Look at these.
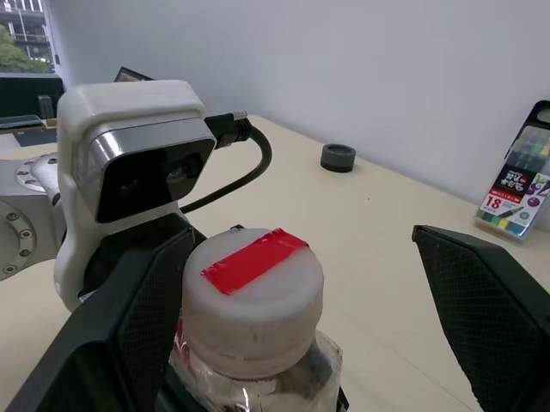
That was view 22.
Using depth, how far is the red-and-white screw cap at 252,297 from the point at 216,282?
about 1.0 cm
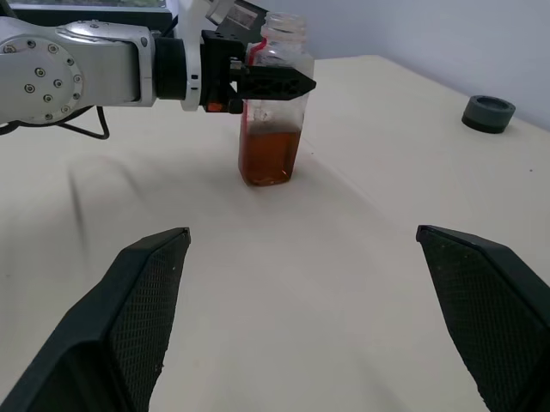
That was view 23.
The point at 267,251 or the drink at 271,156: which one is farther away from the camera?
the drink at 271,156
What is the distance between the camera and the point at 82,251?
about 26.5 cm
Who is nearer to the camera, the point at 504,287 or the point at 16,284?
the point at 504,287
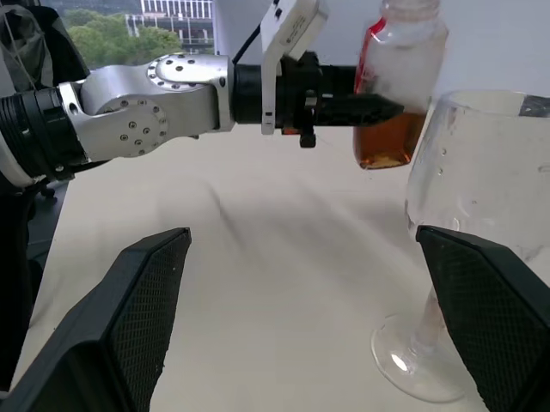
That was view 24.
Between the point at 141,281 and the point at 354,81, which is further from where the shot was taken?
the point at 354,81
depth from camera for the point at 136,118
about 25.5 cm
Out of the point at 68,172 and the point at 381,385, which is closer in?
the point at 381,385
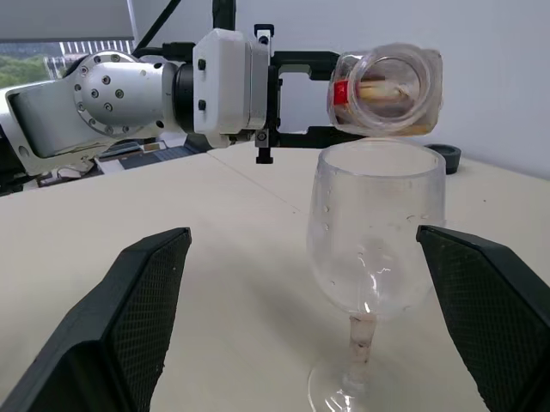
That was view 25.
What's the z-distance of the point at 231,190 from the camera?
about 55.3 cm
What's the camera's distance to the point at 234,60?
about 18.1 cm
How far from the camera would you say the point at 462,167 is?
about 60.9 cm
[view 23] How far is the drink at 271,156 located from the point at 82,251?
about 18.8 cm
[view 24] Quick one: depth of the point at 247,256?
about 31.4 cm
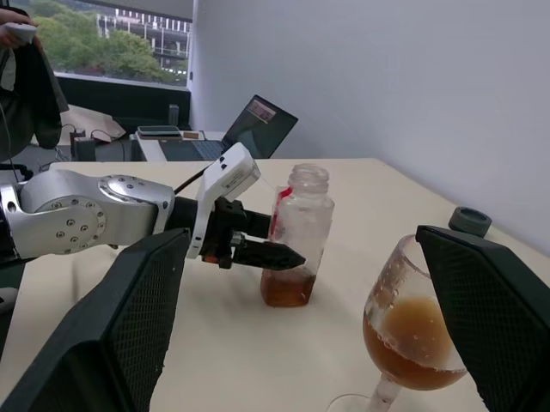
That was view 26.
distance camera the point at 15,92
about 89.7 cm
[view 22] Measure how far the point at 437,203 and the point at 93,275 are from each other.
about 55.4 cm
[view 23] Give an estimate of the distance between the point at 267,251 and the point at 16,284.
about 18.3 cm
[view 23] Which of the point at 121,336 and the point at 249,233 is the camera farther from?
the point at 249,233
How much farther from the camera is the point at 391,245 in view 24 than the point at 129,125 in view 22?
22.6 cm
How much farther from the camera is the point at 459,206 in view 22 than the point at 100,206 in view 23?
25.8 cm
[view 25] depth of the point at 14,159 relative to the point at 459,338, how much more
about 14.7 cm
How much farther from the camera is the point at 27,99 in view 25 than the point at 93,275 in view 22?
8.2 cm
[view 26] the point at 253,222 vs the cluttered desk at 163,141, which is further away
the cluttered desk at 163,141
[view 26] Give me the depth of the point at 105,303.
about 6.2 cm
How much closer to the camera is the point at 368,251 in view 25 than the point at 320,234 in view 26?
18.1 cm
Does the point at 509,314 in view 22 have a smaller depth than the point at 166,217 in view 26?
yes
